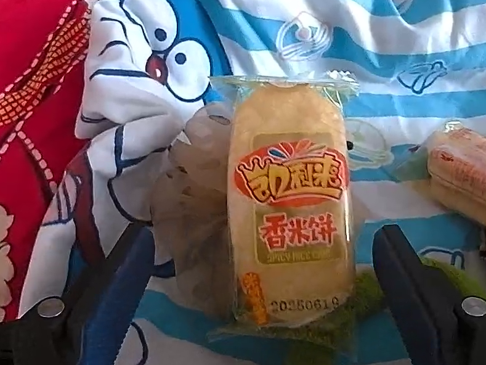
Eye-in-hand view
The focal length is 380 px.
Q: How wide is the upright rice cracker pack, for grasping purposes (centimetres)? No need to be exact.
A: 4 cm
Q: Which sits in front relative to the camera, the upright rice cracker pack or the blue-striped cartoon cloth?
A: the upright rice cracker pack
